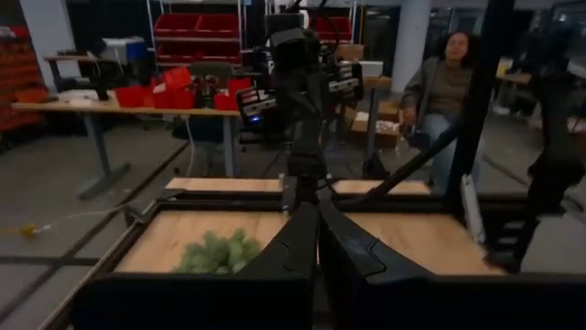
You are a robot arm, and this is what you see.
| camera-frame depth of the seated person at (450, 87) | 2.38 meters |
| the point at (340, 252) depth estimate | 0.08 meters |
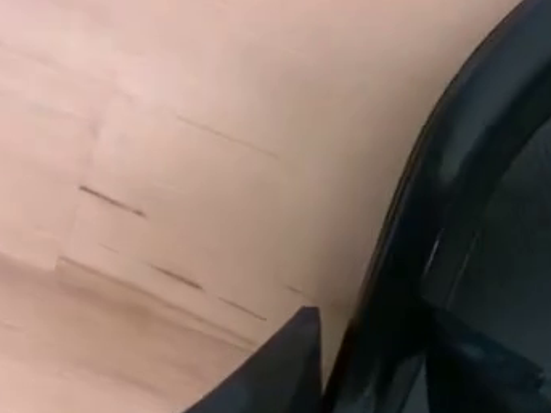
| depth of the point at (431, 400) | 0.09 meters |
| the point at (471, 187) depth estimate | 0.09 meters |
